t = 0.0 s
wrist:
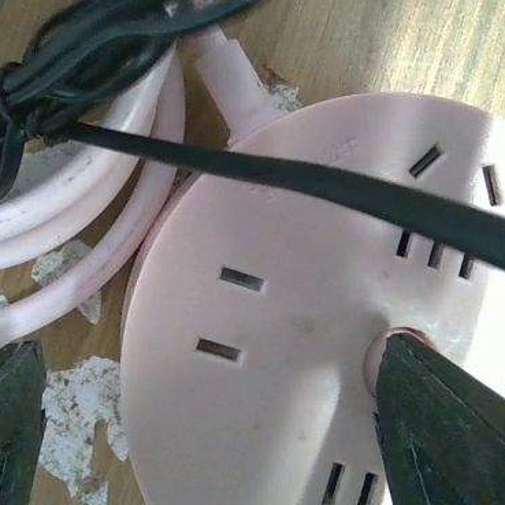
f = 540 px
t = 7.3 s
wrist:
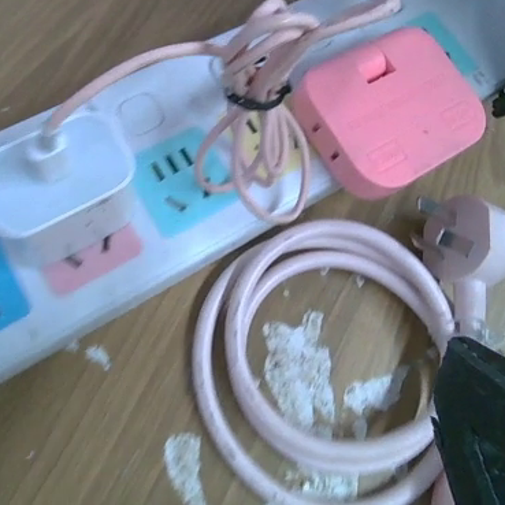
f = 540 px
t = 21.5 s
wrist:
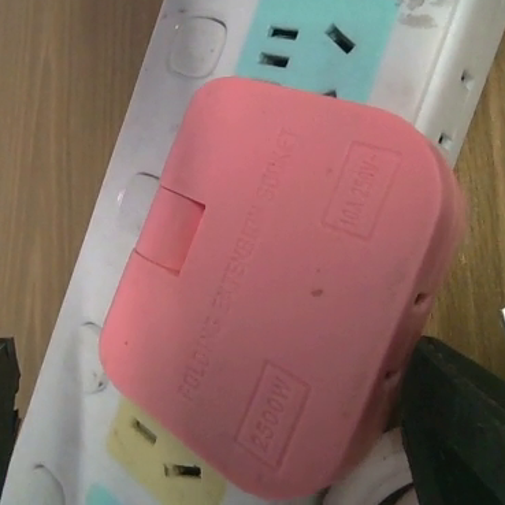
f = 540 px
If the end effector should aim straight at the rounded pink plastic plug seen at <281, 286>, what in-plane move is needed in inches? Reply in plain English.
Lining the jaws up with the rounded pink plastic plug seen at <281, 286> requires a translation of 0.5 inches to the right and 0.7 inches up.
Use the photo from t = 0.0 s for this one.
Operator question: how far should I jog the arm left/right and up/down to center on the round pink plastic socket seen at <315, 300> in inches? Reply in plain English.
The alignment correction needed for the round pink plastic socket seen at <315, 300> in the gripper's own frame is 0.7 inches to the right and 0.5 inches up.
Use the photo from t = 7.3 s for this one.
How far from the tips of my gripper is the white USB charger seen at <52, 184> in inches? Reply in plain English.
The gap from the gripper tips to the white USB charger seen at <52, 184> is around 3.0 inches.
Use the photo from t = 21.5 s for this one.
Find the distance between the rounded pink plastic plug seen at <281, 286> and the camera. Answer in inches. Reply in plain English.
The z-distance from the camera to the rounded pink plastic plug seen at <281, 286> is 3.5 inches.
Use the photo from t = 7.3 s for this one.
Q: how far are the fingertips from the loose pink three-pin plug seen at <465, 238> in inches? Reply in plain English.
The separation between the fingertips and the loose pink three-pin plug seen at <465, 238> measures 6.1 inches.
